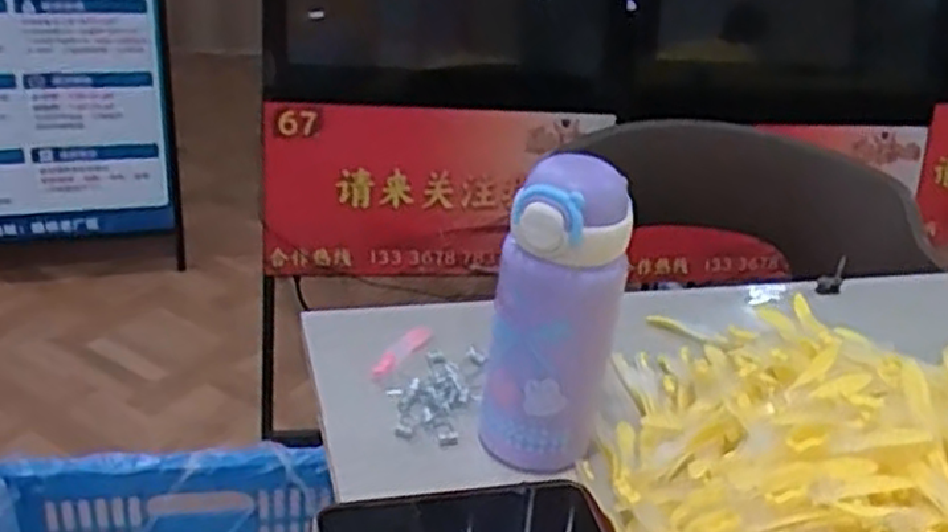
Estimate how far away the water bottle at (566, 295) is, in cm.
57.5
